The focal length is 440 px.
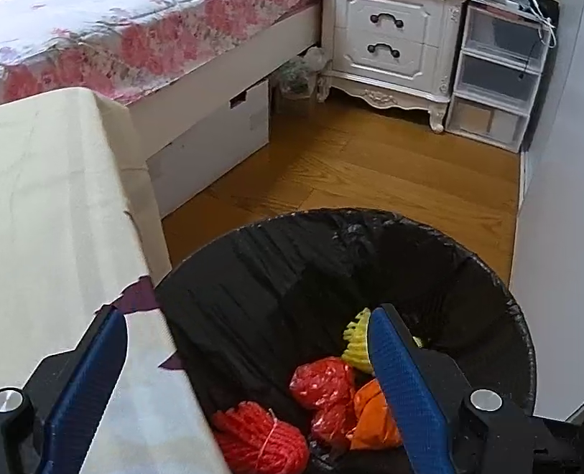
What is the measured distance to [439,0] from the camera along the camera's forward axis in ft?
4.23

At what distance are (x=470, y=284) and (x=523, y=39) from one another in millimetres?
1369

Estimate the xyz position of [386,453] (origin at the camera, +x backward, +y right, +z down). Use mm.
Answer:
(-268, 65, 146)

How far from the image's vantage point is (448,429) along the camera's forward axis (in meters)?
0.07

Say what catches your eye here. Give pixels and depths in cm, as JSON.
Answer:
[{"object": "bin", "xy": [463, 285], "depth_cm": 33.5}]

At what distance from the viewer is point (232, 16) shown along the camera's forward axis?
1.04 meters

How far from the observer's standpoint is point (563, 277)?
2.053 ft

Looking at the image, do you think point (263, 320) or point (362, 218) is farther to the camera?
point (362, 218)

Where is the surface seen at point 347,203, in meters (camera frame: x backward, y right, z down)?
(-1.272, 0.160, -0.096)

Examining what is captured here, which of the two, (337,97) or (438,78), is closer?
(438,78)

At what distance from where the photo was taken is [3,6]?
0.90 metres

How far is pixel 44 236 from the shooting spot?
234mm

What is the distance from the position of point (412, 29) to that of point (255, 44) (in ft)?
1.96

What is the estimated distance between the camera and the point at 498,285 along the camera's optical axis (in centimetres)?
30.3

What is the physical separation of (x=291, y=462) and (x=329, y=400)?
6.4cm

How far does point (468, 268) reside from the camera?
1.077 feet

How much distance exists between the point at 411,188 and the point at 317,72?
569mm

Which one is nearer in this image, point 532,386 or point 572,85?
point 532,386
